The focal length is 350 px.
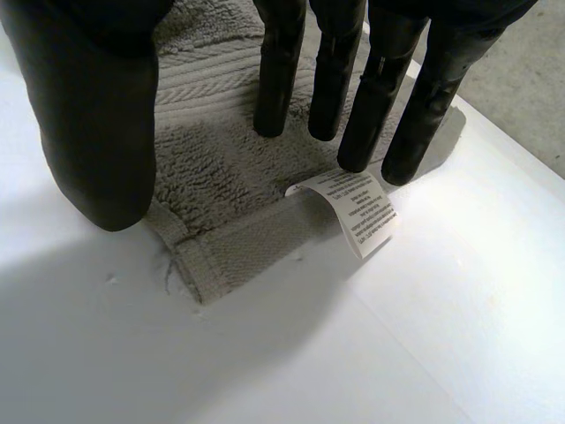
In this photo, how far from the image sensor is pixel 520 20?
0.491 m

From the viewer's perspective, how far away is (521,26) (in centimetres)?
49.2

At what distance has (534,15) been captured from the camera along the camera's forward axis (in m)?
0.480

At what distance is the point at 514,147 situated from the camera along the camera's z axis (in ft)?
1.618

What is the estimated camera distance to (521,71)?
1.661ft

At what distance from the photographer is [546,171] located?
48.4cm

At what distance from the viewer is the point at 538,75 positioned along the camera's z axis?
0.497 metres

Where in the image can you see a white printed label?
(353, 208)

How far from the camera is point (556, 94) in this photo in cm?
49.0
